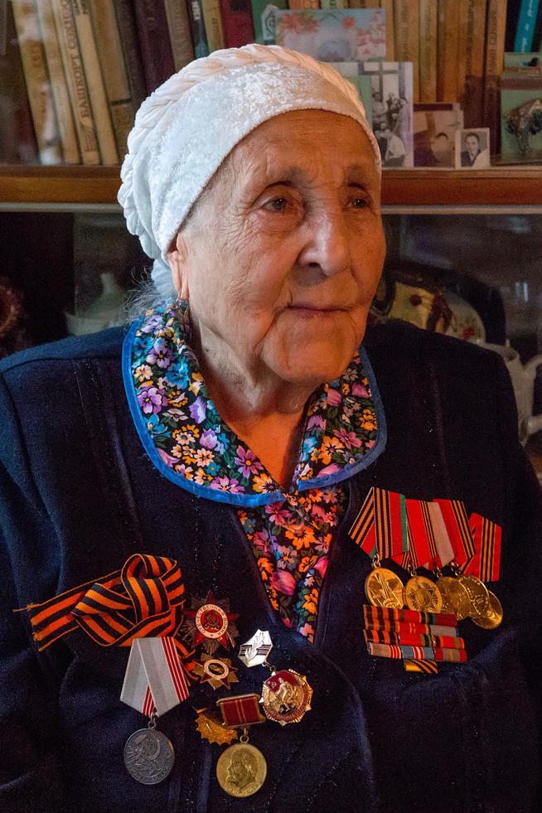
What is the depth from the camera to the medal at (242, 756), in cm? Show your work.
Edge pixels: (236, 696), (243, 798)
True size across the line of sight ≈ 6.2 cm
Size in the image = sqrt((243 - 236)^2 + (798 - 696)^2) = 102 px
Focal length ≈ 900 px
Distance = focal length * true size / size in the image = 900 * 6.2 / 102 = 54.7 cm
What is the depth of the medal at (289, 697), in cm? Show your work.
Edge pixels: (285, 669), (285, 725)
True size across the line of sight ≈ 3.5 cm
Size in the image = 725 - 669 = 56 px
Distance = focal length * true size / size in the image = 900 * 3.5 / 56 = 56.2 cm
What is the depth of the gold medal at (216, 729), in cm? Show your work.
Edge pixels: (196, 712), (232, 742)
True size across the line of sight ≈ 2.9 cm
Size in the image = sqrt((232 - 196)^2 + (742 - 712)^2) = 47 px
Distance = focal length * true size / size in the image = 900 * 2.9 / 47 = 55.5 cm
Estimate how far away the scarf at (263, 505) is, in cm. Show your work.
Edge pixels: (152, 311), (310, 639)
True size across the line of sight ≈ 25.9 cm
Size in the image = sqrt((310 - 152)^2 + (639 - 311)^2) = 364 px
Distance = focal length * true size / size in the image = 900 * 25.9 / 364 = 64.0 cm
